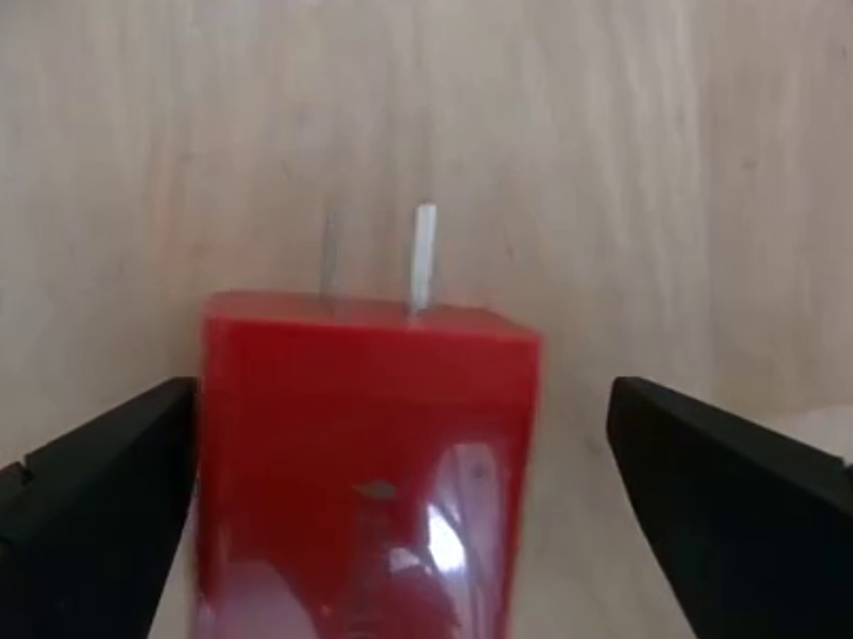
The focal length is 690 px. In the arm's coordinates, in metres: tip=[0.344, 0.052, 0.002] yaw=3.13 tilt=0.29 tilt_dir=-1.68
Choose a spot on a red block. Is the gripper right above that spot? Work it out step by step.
Red block: at (365, 464)
Spot straight below the gripper: (405, 403)
Gap right in the image ≈ -0.008 m
Gap up in the image ≈ -0.002 m
Image right, in the arm's axes = (cos(yaw), sin(yaw)) = (cos(3.13), sin(3.13)) = (-1.000, 0.012)
Image up, in the arm's axes = (-sin(yaw), cos(yaw)) = (-0.012, -1.000)
Move = gap right × image right + gap up × image up = -0.008 × (-1.000, 0.012) + (-0.002) × (-0.012, -1.000) = (0.008, 0.002) m
Goal = tip + move = (0.344, 0.052) + (0.008, 0.002) = (0.352, 0.054) m
Distance to move = √(0.008² + 0.002²) = 0.008 m
Lined up (within 0.02 m)? 0.008 < 0.02, so yes
